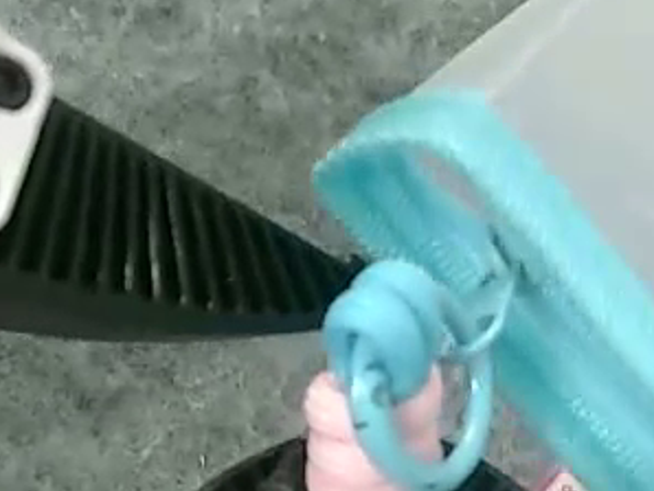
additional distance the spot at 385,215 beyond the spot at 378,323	4.1 cm
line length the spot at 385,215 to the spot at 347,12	13.3 cm
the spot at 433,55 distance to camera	25.9 cm
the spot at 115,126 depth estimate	25.2 cm
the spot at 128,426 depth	24.3 cm
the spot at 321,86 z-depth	25.5 cm
